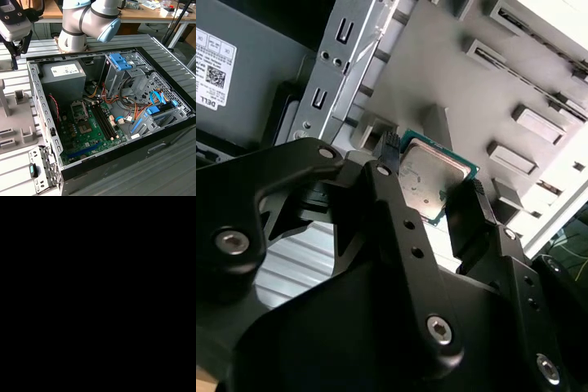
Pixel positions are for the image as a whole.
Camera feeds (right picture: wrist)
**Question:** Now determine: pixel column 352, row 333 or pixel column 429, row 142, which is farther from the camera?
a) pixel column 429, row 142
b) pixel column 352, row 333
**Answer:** a

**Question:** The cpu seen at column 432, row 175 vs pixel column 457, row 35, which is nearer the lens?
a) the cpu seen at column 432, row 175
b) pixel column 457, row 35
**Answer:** a

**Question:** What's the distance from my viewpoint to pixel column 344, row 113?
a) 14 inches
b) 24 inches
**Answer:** a

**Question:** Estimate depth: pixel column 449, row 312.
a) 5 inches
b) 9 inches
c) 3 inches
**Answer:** c

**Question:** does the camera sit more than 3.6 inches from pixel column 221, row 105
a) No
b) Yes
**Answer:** b

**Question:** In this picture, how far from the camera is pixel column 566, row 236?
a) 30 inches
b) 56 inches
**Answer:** b

